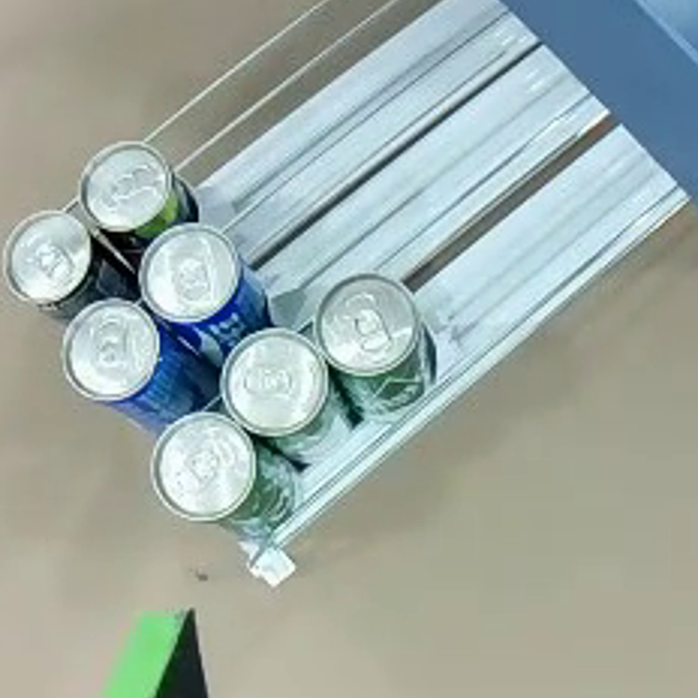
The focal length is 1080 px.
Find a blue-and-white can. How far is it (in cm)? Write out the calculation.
Position in the image: (194, 278)
Endpoints: (163, 320), (239, 261)
Size in pixels = √((239 − 163)² + (320 − 261)²) = 96 px
Physical size ≈ 4.8 cm
Depth = focal length × physical size ÷ size in pixels = 1080 × 4.8 ÷ 96 = 54.0 cm
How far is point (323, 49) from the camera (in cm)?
70.8
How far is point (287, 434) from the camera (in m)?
0.51
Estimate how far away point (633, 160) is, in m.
0.68
